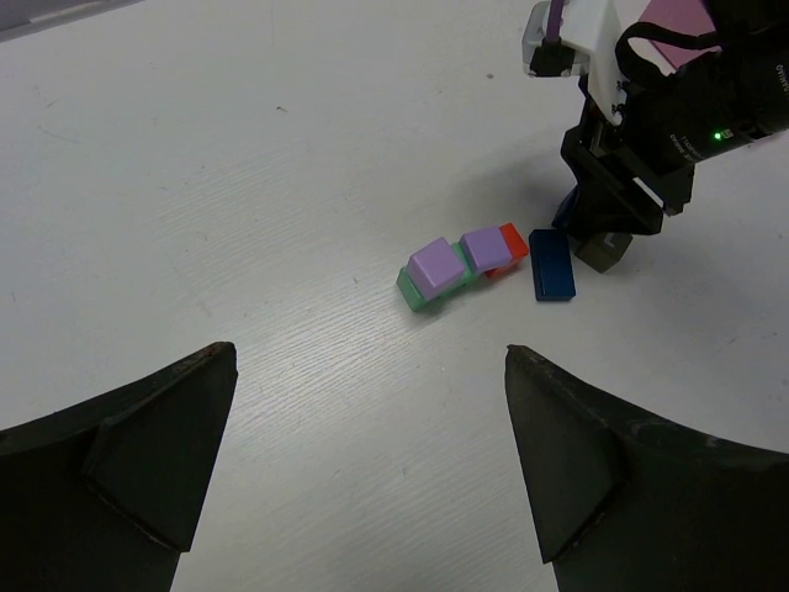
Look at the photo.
Would the left-right distance between the green brick at (407, 286) and the blue block at (551, 265) start shrinking if the green brick at (407, 286) rolled toward the right of the picture?
Yes

Would a robot be mistaken if it reported that the green brick at (407, 286) appears right of the blue block at (551, 265) in the camera image?
Yes

